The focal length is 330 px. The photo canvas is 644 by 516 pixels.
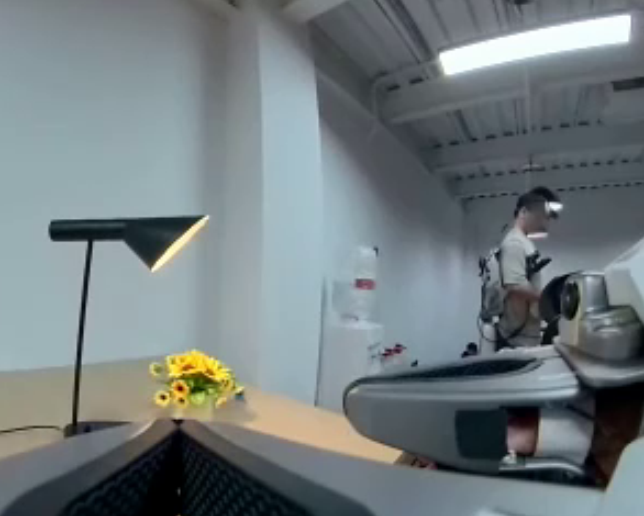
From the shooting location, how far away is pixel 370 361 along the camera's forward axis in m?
1.920

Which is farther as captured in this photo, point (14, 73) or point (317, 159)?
point (317, 159)

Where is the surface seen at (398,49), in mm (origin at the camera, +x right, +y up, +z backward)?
(778, 1757, -2787)

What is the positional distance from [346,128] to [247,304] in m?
1.978

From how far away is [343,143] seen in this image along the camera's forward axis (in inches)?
108.99

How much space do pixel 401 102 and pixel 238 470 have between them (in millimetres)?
3813

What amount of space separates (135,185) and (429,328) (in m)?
4.385

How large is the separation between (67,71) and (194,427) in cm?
134.9

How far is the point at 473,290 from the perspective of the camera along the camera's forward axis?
20.919 ft

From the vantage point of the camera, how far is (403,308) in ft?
12.453

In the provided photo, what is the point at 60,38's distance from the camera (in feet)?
2.677

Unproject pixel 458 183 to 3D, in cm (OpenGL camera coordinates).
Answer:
(244.1, 127.3, -617.0)

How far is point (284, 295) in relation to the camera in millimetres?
1530

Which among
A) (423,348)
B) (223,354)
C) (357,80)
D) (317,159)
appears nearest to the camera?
(223,354)

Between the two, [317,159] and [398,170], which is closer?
[317,159]

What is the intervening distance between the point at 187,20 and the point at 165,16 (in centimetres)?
13.8

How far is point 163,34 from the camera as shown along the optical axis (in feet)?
4.064

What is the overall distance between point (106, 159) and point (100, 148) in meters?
0.049

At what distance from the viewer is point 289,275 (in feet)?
5.121

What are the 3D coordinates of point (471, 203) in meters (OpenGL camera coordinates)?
(2.788, 0.976, -6.474)

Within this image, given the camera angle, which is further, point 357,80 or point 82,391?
point 357,80

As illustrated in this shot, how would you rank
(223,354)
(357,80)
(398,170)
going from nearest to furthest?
(223,354) < (357,80) < (398,170)

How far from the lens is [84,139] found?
3.022ft
